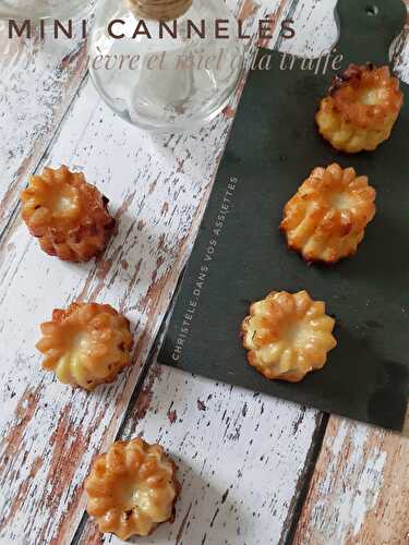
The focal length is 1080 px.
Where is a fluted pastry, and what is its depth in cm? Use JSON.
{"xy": [132, 488], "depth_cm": 39.1}
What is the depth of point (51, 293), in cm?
43.0
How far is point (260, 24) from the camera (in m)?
0.47
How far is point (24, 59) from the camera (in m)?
0.47
